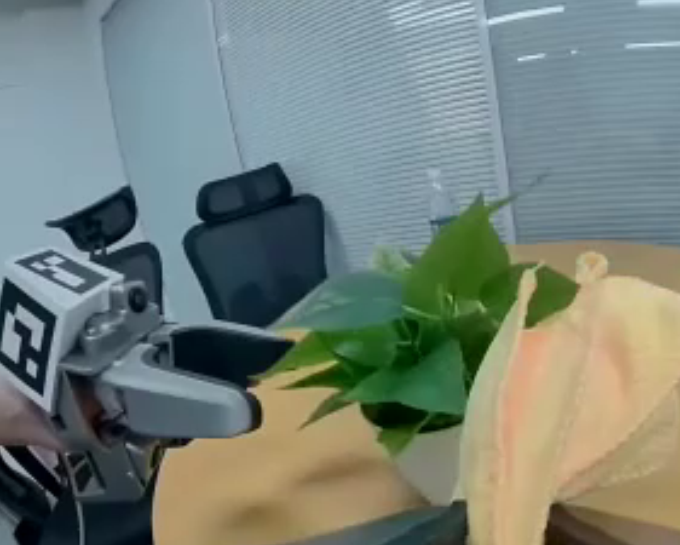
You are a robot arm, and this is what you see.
- Is the spot at pixel x=526, y=168 in front of the spot at pixel x=252, y=81, as seen from the camera?
= yes
- Which of the two, the spot at pixel x=310, y=127 or the spot at pixel x=480, y=127, is further from the camera?
= spot at pixel x=310, y=127
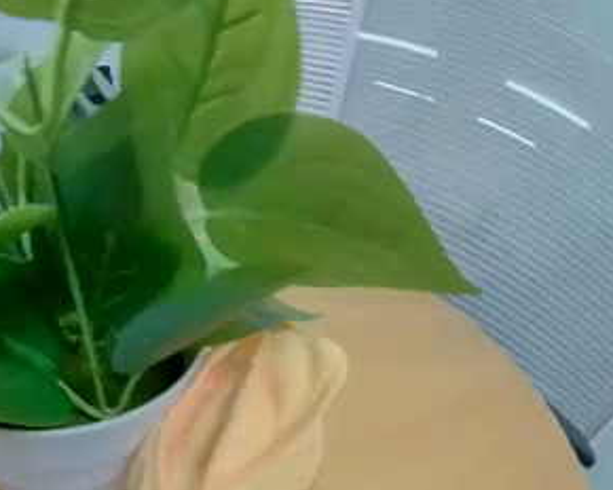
- Is the spot at pixel x=385, y=472 in front of the spot at pixel x=447, y=438, as seen from the camera?
= yes
- Which of the two, the spot at pixel x=398, y=366 or the spot at pixel x=421, y=472, is further from the camera?
= spot at pixel x=398, y=366
